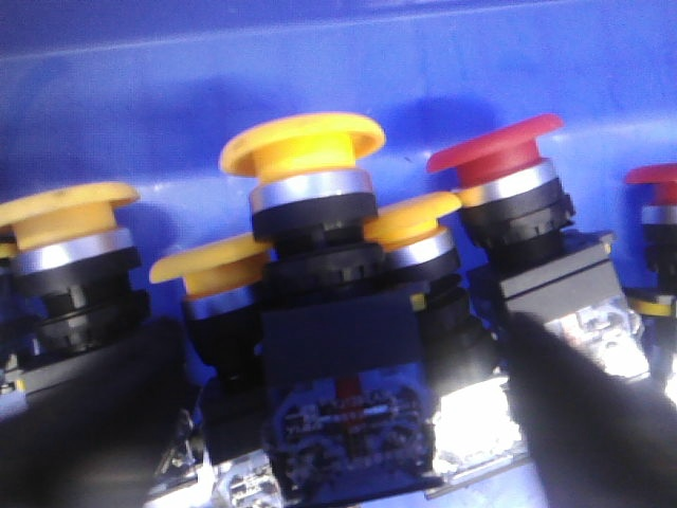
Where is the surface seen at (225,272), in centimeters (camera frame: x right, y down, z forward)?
(-2.9, 1.1, 13.3)

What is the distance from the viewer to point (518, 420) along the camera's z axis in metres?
0.107

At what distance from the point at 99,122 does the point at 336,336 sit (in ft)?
0.350

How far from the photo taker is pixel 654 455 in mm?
67

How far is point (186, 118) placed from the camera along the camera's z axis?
0.540ft

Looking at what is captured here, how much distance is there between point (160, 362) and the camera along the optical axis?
9.5 centimetres

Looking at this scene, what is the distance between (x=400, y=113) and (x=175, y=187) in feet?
0.251

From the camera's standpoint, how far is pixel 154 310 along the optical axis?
15.9 centimetres

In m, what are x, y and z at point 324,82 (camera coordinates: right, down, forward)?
(-0.005, -0.048, 0.170)

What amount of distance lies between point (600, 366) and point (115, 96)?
0.150 metres

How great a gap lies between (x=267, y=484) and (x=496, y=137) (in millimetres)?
105

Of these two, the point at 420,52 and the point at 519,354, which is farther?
the point at 420,52

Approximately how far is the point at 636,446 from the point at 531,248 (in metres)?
0.081

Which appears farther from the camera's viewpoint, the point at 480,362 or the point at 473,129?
the point at 473,129

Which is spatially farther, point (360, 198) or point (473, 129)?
point (473, 129)

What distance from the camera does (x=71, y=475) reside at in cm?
6.9

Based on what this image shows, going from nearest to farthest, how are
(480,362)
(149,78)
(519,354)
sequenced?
(519,354), (480,362), (149,78)

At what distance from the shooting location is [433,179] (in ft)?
0.560

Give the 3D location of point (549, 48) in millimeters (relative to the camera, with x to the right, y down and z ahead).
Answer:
(72, -62, 178)

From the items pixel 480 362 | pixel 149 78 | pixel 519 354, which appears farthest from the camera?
pixel 149 78

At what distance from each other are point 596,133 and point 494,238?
0.210 ft

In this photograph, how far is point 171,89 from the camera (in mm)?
164

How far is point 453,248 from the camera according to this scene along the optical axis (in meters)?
0.145
